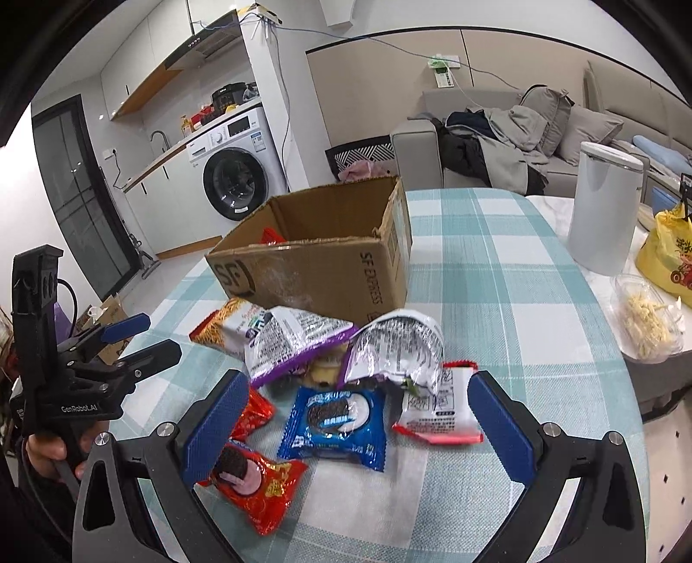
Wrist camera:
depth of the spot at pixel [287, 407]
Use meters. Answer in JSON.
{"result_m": 0.226}
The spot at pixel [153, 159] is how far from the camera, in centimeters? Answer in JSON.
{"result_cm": 198.9}
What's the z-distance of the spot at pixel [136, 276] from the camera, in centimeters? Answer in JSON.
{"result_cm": 209.2}
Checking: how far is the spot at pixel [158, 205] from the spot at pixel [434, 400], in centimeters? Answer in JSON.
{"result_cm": 269.1}
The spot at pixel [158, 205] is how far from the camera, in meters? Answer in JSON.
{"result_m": 1.824}
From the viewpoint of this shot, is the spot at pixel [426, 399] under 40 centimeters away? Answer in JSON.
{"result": true}
